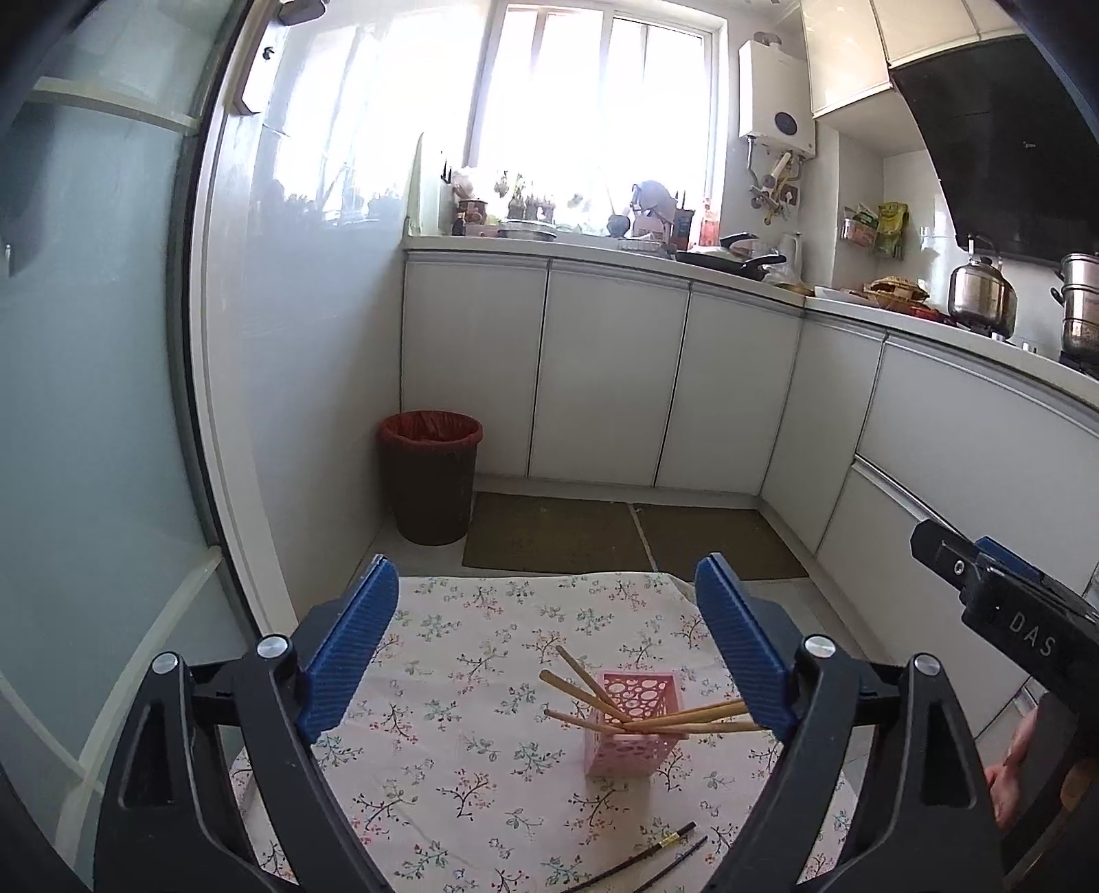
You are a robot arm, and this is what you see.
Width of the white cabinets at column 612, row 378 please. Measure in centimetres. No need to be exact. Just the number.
40
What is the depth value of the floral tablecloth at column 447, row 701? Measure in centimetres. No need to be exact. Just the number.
40
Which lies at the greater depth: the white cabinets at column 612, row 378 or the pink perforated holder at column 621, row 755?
white cabinets
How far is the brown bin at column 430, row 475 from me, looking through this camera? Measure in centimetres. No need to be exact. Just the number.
99
